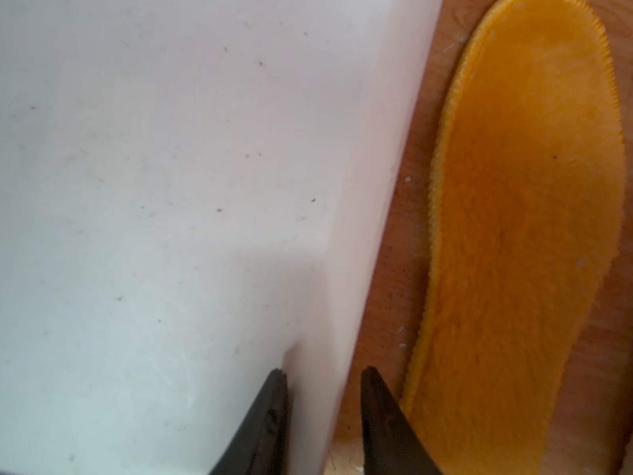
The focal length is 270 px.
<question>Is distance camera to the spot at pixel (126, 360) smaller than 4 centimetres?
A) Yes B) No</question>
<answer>B</answer>
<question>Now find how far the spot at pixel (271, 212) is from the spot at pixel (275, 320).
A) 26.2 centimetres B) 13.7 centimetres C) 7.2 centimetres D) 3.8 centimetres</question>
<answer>D</answer>
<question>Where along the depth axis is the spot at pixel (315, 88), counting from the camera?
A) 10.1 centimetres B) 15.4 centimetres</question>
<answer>A</answer>
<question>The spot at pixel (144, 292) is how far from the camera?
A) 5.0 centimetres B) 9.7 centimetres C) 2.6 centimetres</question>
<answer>B</answer>
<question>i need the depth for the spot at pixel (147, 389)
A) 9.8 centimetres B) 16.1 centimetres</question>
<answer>A</answer>
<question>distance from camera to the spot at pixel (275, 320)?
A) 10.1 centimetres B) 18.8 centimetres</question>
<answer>A</answer>
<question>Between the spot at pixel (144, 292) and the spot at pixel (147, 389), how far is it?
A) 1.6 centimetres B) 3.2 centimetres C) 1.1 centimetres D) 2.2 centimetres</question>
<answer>B</answer>
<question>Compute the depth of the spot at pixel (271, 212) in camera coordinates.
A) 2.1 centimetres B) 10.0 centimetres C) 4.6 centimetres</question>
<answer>B</answer>
